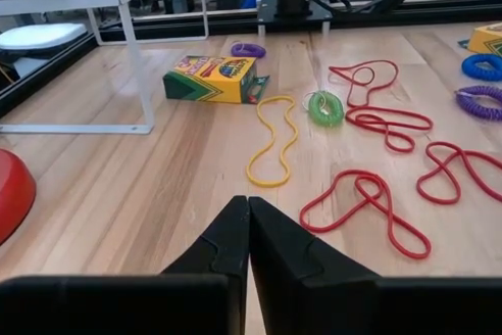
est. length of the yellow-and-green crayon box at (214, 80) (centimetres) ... 12.8
